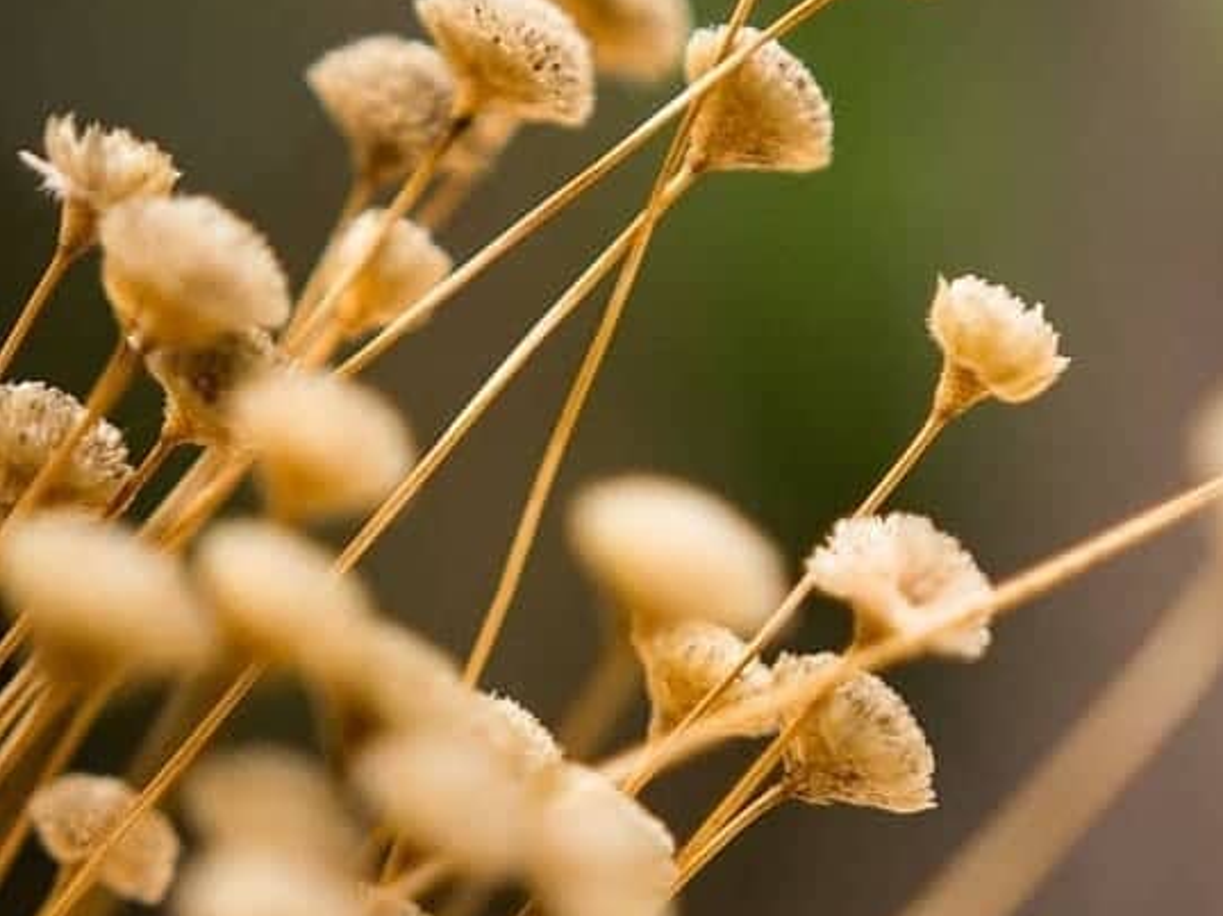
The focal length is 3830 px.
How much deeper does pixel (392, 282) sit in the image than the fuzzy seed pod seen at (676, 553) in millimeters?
38 mm
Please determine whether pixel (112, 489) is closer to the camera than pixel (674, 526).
no
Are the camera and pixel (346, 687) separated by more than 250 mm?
no
